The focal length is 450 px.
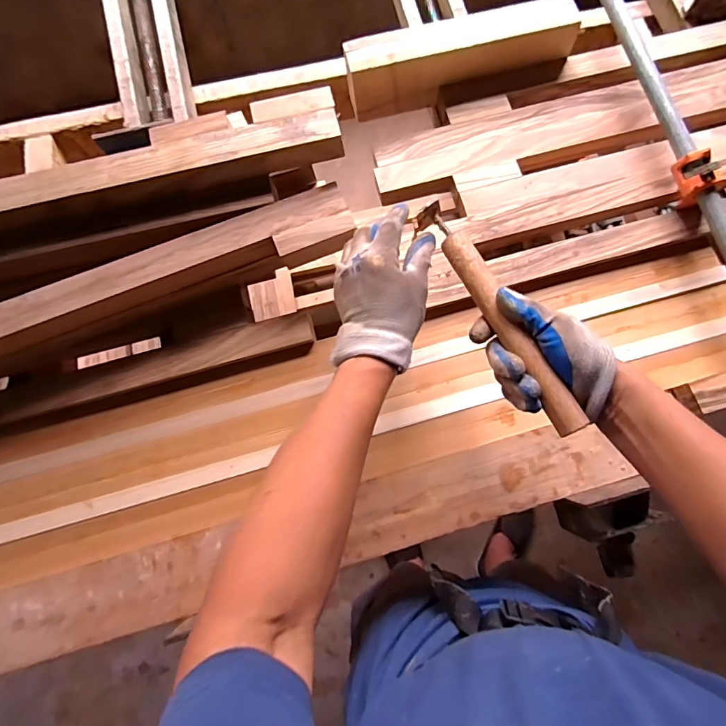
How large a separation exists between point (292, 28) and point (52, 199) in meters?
1.52

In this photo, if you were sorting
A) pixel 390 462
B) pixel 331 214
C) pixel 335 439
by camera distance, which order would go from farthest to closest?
pixel 390 462 → pixel 331 214 → pixel 335 439

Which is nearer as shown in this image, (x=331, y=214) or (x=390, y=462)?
(x=331, y=214)

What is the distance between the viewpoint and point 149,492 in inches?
25.47

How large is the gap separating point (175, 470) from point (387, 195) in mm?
496

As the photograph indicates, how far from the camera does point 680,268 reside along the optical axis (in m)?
0.63

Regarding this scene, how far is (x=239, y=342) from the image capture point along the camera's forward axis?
2.116 feet

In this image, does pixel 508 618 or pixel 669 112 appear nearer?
pixel 508 618

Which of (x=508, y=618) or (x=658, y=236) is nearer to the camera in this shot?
(x=508, y=618)

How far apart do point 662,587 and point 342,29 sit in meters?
2.27

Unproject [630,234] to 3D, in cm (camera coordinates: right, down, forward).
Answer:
(38.8, -18.6, 60.5)

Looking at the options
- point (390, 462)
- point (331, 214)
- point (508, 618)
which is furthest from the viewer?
point (390, 462)

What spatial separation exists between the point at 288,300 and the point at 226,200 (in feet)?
2.42

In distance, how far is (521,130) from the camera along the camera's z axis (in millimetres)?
666

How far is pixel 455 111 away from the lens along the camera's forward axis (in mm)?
673

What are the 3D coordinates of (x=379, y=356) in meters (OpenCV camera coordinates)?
(0.017, -0.008, 0.420)

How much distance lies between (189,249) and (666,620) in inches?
67.65

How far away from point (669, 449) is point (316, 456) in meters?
0.30

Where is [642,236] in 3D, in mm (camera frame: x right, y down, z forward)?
(398, -180, 594)

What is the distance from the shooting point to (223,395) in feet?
2.16

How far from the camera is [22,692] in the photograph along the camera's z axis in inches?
61.05

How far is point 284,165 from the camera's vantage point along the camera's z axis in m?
0.56

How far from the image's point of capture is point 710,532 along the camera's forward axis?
0.36m
